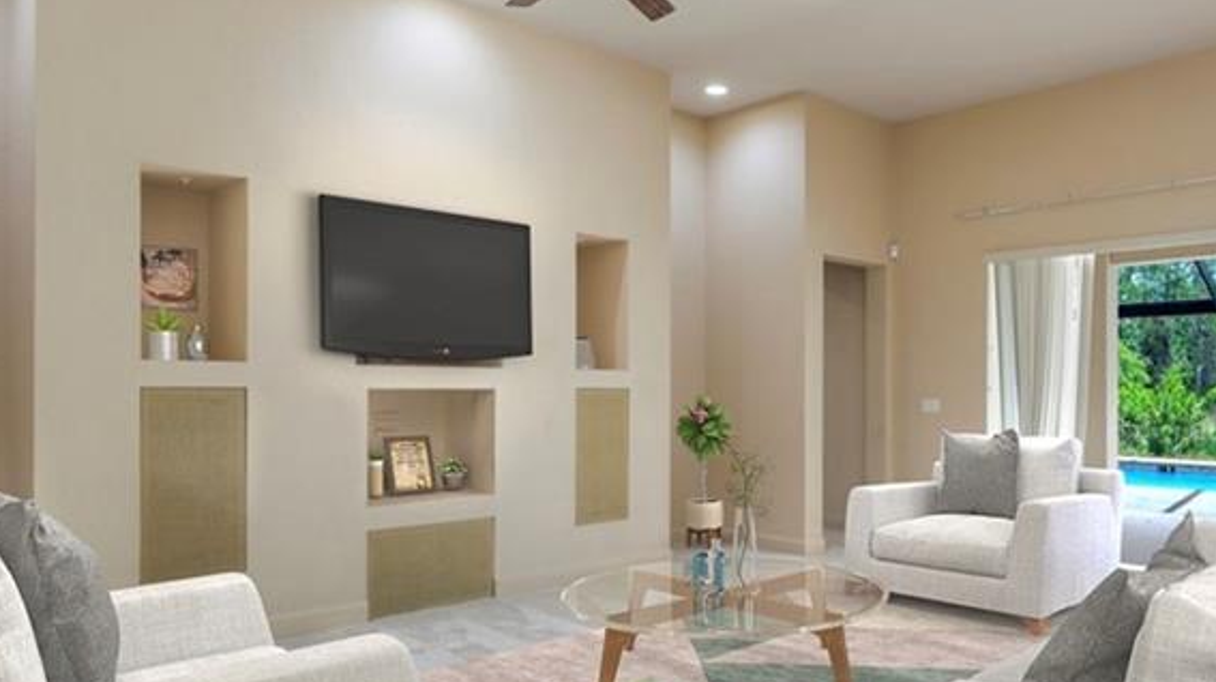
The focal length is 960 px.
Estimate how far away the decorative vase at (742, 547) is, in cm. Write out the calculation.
Edges: (742, 502), (742, 582)
True span ≈ 27.8 cm
Span in the image = 582 − 502 = 80 px
Distance = focal length × true span / span in the image = 960 × 27.8 / 80 = 333.6 cm
